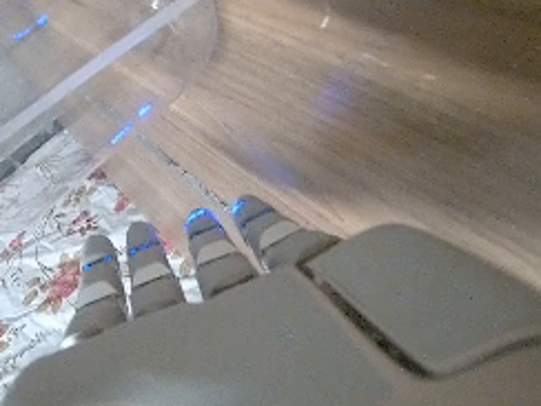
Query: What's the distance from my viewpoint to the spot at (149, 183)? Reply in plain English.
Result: The camera is 0.471 m from the spot at (149, 183).
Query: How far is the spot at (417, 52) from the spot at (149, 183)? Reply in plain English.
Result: Best guess: 0.383 m.
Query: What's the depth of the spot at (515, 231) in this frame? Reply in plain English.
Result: Estimated at 0.136 m.
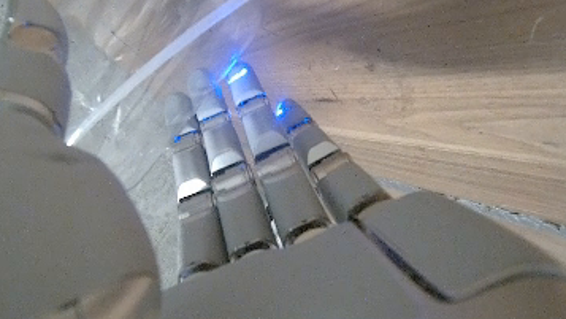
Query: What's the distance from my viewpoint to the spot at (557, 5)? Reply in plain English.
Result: The camera is 0.132 m from the spot at (557, 5).
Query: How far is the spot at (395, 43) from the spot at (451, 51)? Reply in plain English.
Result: Best guess: 0.027 m.
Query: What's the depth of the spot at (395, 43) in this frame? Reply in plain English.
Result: Estimated at 0.191 m.
